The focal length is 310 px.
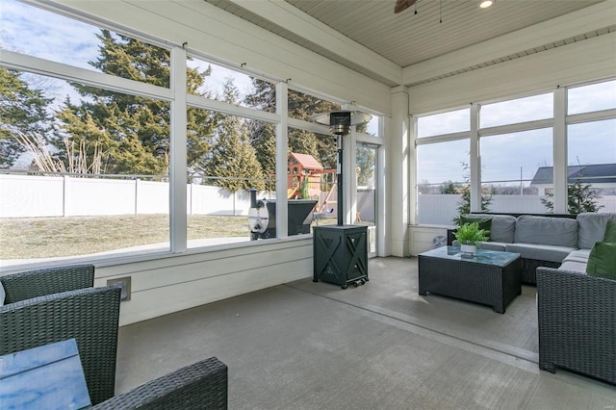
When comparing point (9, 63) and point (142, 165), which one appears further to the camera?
point (142, 165)

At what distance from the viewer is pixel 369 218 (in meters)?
6.21

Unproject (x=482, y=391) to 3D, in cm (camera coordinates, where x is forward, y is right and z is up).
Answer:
(198, 111, -118)

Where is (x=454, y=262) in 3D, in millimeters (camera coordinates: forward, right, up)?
(3625, 1702, -664)

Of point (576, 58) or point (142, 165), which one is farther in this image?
point (576, 58)

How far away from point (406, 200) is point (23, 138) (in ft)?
19.3

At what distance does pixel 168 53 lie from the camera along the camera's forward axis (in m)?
3.46

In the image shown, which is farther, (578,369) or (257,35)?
(257,35)

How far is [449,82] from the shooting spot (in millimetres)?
5957

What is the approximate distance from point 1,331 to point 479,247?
4.61 meters

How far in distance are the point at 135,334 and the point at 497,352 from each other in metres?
3.09

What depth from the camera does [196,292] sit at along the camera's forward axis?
3588 mm

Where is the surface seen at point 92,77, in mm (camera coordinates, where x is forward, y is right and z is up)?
(2943, -2025, 1201)

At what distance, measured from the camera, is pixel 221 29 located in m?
3.80

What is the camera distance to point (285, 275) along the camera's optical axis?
14.9ft

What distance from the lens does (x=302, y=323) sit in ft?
10.0

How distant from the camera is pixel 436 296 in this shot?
12.6ft

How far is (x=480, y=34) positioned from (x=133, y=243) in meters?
5.85

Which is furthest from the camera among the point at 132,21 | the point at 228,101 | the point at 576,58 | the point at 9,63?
the point at 576,58

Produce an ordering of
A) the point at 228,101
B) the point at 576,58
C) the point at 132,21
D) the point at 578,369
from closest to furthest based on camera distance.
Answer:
the point at 578,369 < the point at 132,21 < the point at 228,101 < the point at 576,58

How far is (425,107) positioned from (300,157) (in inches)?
122

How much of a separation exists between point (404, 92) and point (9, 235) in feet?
21.0

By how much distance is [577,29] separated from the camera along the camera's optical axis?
14.6 ft
